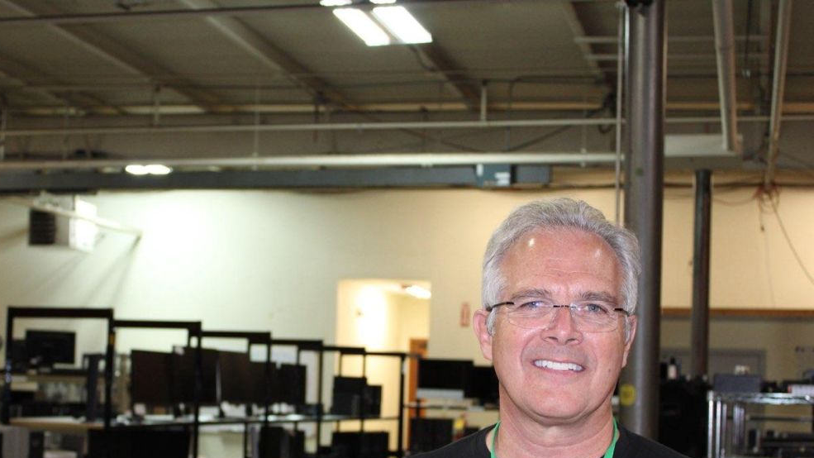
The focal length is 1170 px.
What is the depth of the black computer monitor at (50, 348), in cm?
866.4
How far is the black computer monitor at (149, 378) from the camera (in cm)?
658.6
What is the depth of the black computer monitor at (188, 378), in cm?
683.2
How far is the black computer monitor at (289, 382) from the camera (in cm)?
835.9
